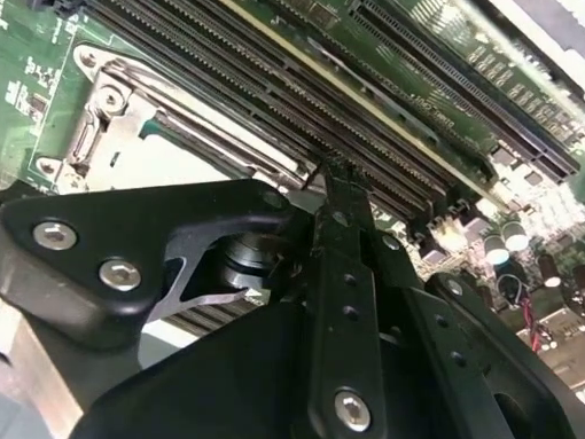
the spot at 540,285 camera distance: 19 centimetres
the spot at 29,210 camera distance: 7 centimetres
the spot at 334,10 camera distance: 13 centimetres
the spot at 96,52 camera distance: 15 centimetres
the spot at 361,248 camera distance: 12 centimetres
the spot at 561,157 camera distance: 14 centimetres
